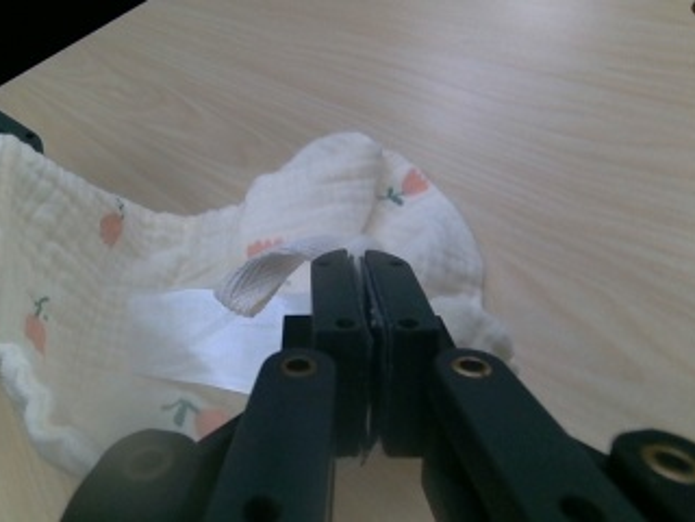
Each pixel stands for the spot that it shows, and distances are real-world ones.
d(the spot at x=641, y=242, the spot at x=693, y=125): 8.9 centimeters
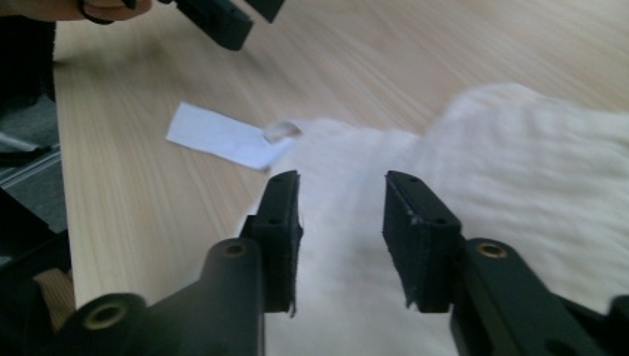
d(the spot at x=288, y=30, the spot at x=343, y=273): 20.5 centimeters
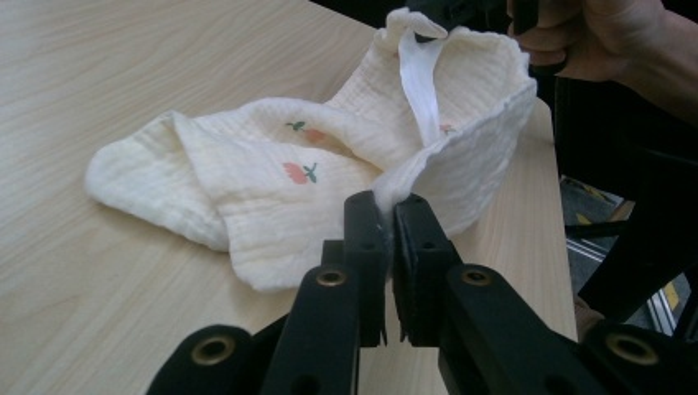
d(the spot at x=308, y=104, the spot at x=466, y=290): 17.0 centimeters
